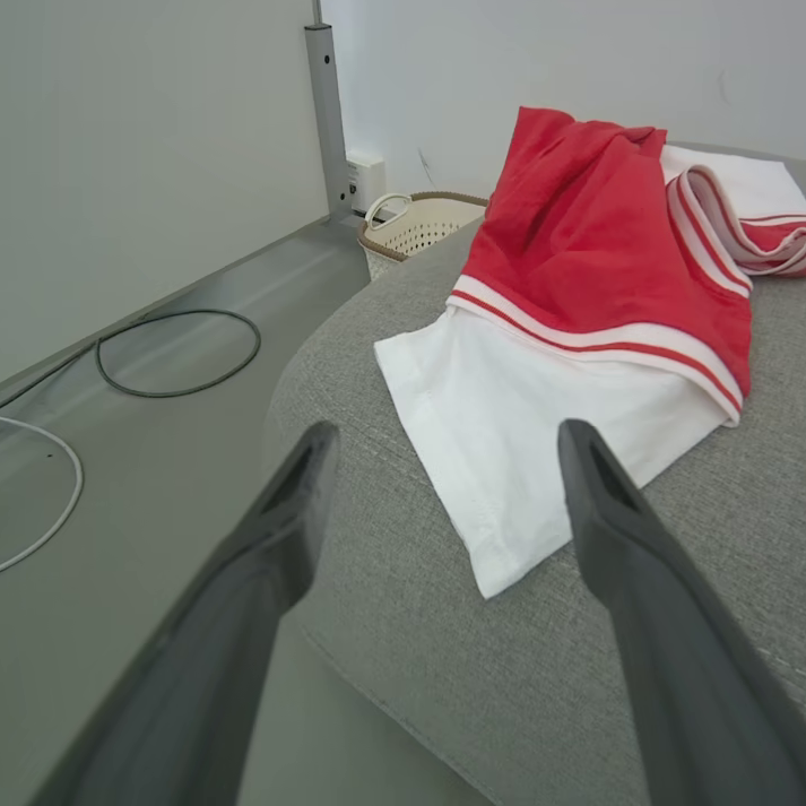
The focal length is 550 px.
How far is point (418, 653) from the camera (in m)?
0.229
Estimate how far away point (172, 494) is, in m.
0.568
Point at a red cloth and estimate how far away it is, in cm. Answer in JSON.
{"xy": [615, 256], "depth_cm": 23.4}
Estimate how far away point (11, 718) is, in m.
0.401
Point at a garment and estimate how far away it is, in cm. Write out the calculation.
Position in the image: (590, 329)
Opposite edges: (461, 274), (711, 429)
Apparent size = √((711 − 461)² + (429 − 274)²) = 294 px
True size ≈ 13.1 cm
Depth = focal length × true size / apparent size = 550 × 13.1 / 294 = 24.5 cm
